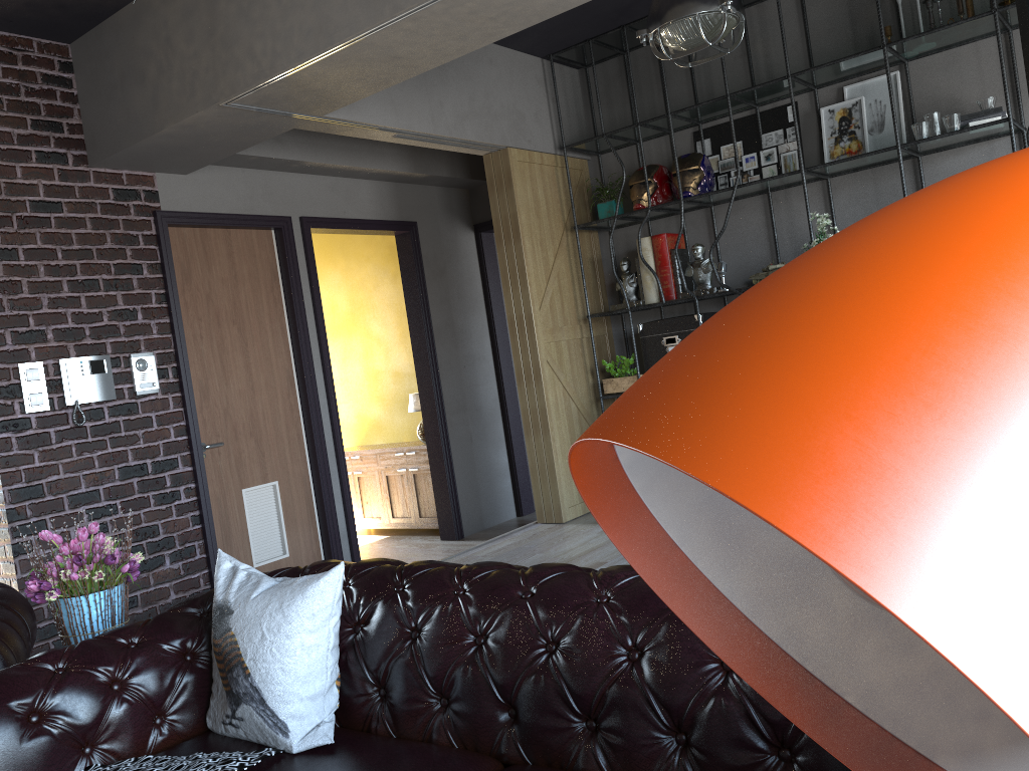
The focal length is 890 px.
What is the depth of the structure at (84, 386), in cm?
485.5
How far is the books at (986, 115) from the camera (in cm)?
506.4
